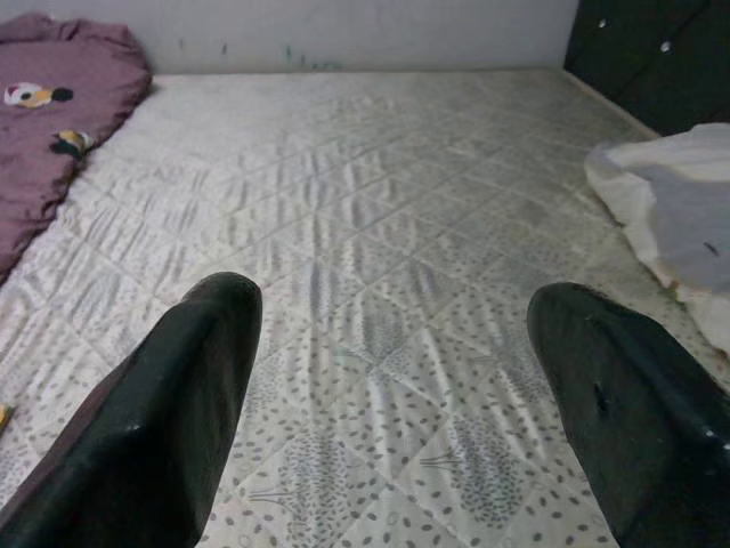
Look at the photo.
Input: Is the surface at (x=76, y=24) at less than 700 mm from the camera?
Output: nope
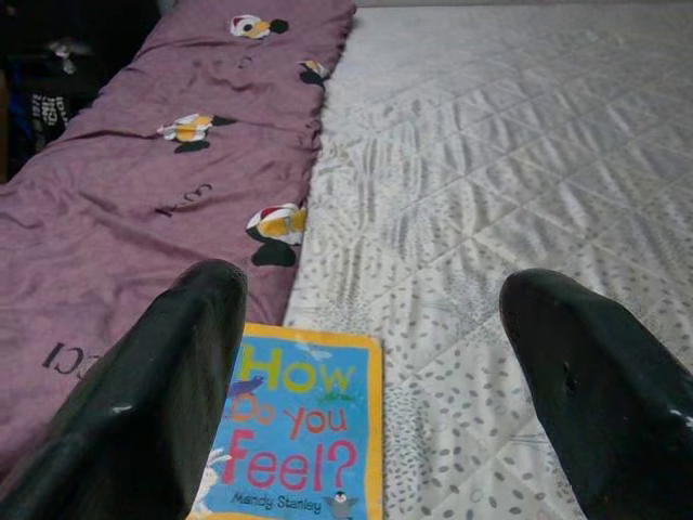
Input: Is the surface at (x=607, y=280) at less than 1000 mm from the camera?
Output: yep
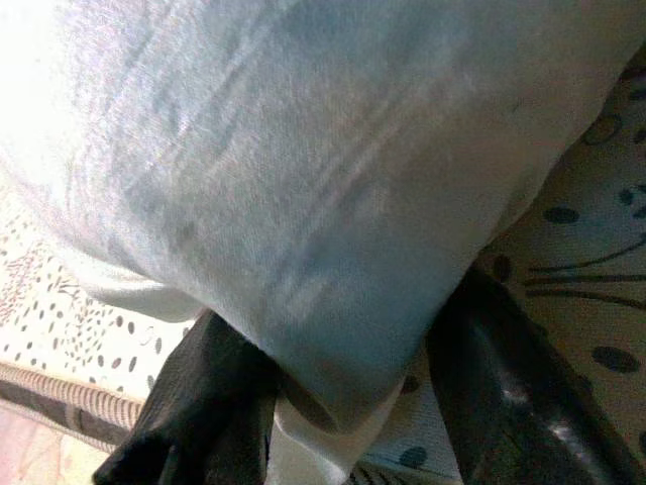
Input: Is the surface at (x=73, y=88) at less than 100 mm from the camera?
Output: yep
